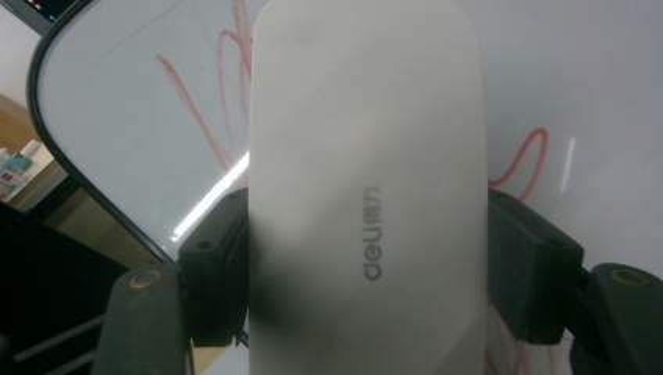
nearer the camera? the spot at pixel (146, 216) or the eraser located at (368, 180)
the eraser located at (368, 180)
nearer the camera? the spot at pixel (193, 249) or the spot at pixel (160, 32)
the spot at pixel (193, 249)
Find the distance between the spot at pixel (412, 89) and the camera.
8.5cm
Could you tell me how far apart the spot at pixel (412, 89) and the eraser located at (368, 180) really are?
2.5cm
